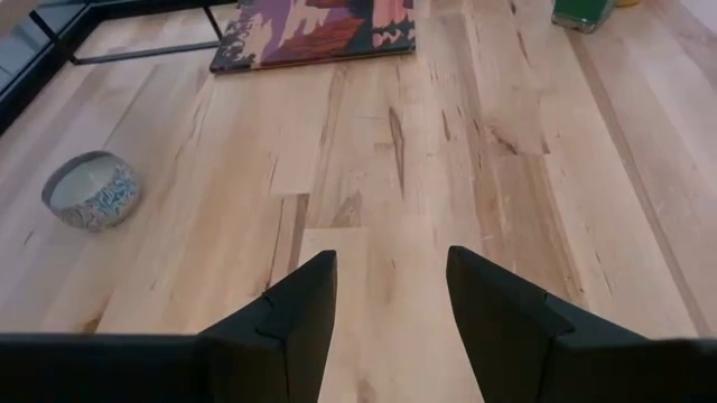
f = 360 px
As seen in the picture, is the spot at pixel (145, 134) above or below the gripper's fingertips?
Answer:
above
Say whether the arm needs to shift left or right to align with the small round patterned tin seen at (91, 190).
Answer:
left
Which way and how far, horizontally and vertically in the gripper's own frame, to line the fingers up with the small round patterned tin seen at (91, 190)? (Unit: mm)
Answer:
210 to the left and 25 down
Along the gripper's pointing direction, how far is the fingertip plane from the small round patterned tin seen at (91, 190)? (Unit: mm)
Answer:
155
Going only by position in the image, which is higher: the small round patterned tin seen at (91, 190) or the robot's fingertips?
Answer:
the small round patterned tin seen at (91, 190)
